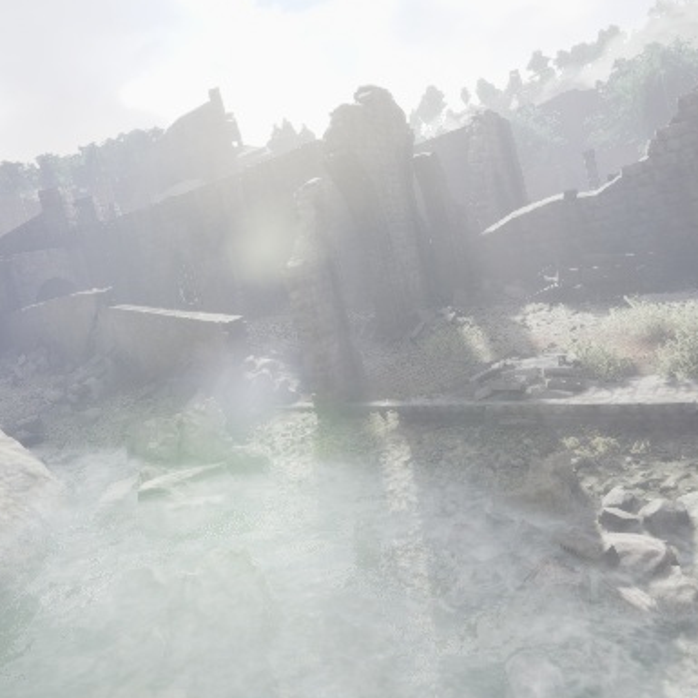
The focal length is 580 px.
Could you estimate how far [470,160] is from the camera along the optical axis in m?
26.9

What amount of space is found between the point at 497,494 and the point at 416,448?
2361 mm

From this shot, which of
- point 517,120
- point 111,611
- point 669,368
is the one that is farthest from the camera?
point 517,120

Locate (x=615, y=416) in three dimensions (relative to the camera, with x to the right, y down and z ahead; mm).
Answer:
(4533, 1108, 11080)

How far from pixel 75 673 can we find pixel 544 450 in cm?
899

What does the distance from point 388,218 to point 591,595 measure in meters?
12.2

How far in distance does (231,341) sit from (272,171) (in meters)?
12.0

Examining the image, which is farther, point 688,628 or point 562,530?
point 562,530

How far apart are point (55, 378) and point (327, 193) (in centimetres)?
1288

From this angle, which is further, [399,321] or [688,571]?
[399,321]

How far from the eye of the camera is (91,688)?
8956mm

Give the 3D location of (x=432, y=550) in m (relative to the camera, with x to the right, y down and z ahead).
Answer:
(1.26, 3.20, 9.93)

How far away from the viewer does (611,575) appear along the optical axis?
833 centimetres

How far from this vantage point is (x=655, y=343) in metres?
13.7

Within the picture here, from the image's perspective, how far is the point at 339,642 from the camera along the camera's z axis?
8.98 m

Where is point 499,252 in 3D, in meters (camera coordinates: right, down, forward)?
(5.48, -3.71, 22.71)

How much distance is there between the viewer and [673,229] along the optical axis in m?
20.2

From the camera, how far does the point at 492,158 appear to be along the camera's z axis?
92.8 ft

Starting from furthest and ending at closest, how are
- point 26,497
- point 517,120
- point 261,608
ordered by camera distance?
point 517,120, point 26,497, point 261,608

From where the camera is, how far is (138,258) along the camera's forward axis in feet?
103

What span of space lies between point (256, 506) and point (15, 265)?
22664mm

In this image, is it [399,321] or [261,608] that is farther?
[399,321]

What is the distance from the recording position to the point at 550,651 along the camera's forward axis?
788cm
